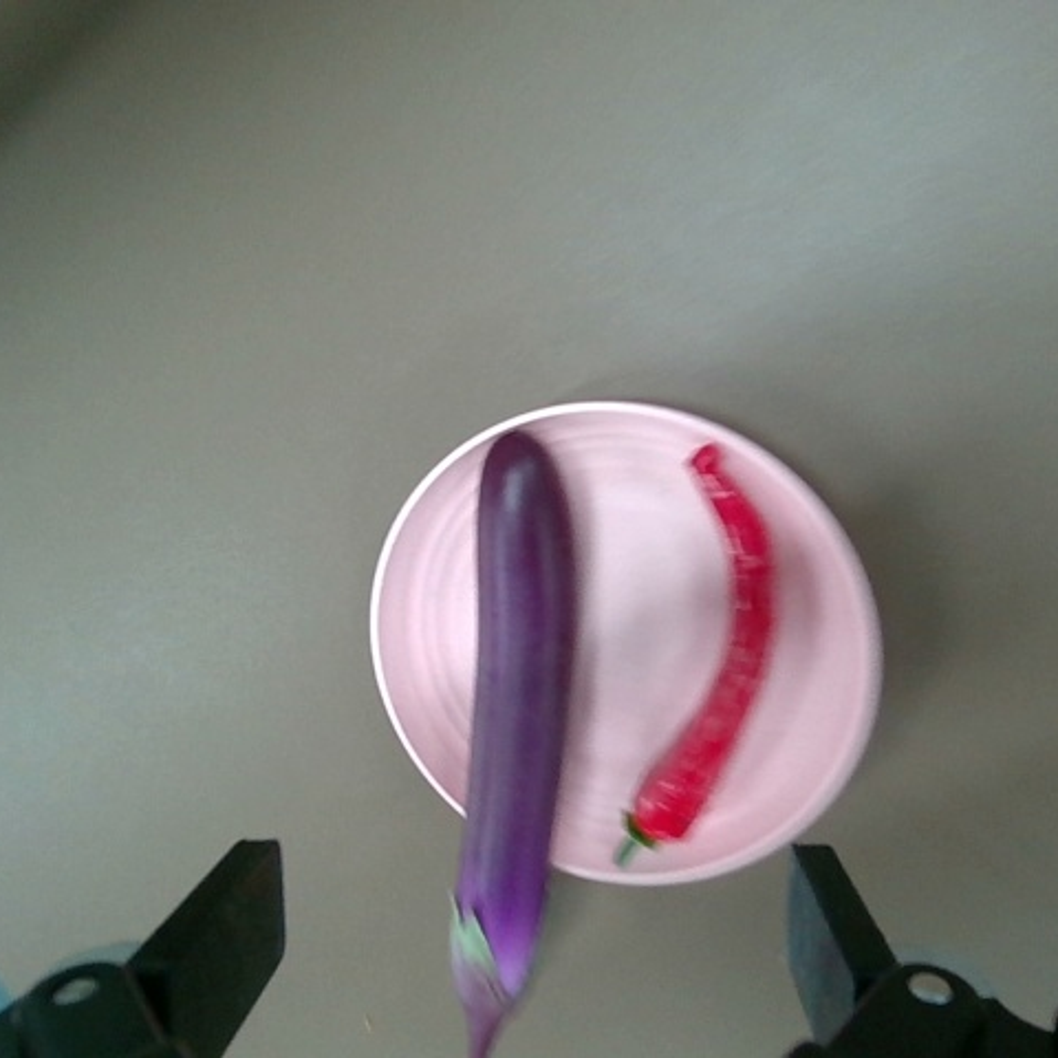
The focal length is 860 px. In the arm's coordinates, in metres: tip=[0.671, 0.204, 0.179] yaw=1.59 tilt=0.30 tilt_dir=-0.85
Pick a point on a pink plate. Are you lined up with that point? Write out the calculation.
Pink plate: pixel (653, 556)
Spot straight below the gripper: (674, 567)
Error right in the picture: about -0.008 m
Error up in the picture: about 0.004 m
Picture right, in the arm's axes = (cos(yaw), sin(yaw)) = (cos(1.59), sin(1.59)) = (-0.019, 1.000)
Picture up, in the arm's axes = (-sin(yaw), cos(yaw)) = (-1.000, -0.019)
Move = error right * picture right + error up * picture up = -0.008 * (-0.019, 1.000) + 0.004 * (-1.000, -0.019) = (-0.004, -0.008) m
New position = tip + move = (0.671, 0.204) + (-0.004, -0.008) = (0.667, 0.196) m
Distance to move = sqrt((-0.004)^2 + (-0.008)^2) = 0.009 m
Lined up (within 0.02 m)? 0.009 < 0.02, so yes
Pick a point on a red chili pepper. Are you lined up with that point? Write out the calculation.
Red chili pepper: pixel (677, 787)
Spot straight below the gripper: (674, 567)
Error right in the picture: about 0.005 m
Error up in the picture: about -0.085 m
Picture right, in the arm's axes = (cos(yaw), sin(yaw)) = (cos(1.59), sin(1.59)) = (-0.019, 1.000)
Picture up, in the arm's axes = (-sin(yaw), cos(yaw)) = (-1.000, -0.019)
Move = error right * picture right + error up * picture up = 0.005 * (-0.019, 1.000) + (-0.085) * (-1.000, -0.019) = (0.085, 0.007) m
New position = tip + move = (0.671, 0.204) + (0.085, 0.007) = (0.756, 0.211) m
Distance to move = sqrt(0.085^2 + 0.007^2) = 0.085 m
Lined up (within 0.02 m)? 0.085 >= 0.02, so no
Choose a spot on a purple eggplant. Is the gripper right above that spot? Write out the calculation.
Purple eggplant: pixel (525, 527)
Spot straight below the gripper: (674, 567)
Error right in the picture: about -0.051 m
Error up in the picture: about 0.022 m
Picture right, in the arm's axes = (cos(yaw), sin(yaw)) = (cos(1.59), sin(1.59)) = (-0.019, 1.000)
Picture up, in the arm's axes = (-sin(yaw), cos(yaw)) = (-1.000, -0.019)
Move = error right * picture right + error up * picture up = -0.051 * (-0.019, 1.000) + 0.022 * (-1.000, -0.019) = (-0.021, -0.051) m
New position = tip + move = (0.671, 0.204) + (-0.021, -0.051) = (0.650, 0.153) m
Distance to move = sqrt((-0.021)^2 + (-0.051)^2) = 0.055 m
Lined up (within 0.02 m)? 0.055 >= 0.02, so no
